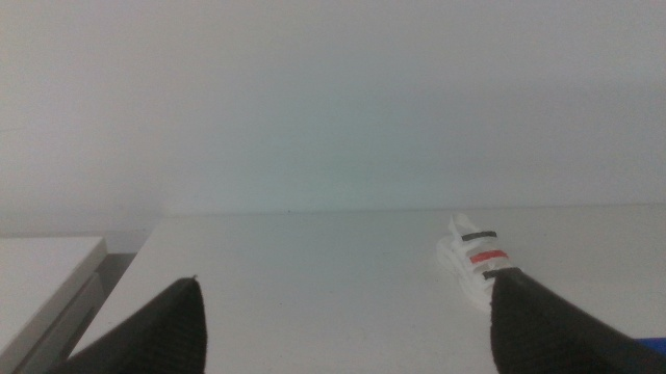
> How far left/right must the TCP travel to sit in line with the shoe near [474, 266], in cm?
Right 13 centimetres
> remaining gripper advance to the shoe near [474, 266], in cm?
30 centimetres
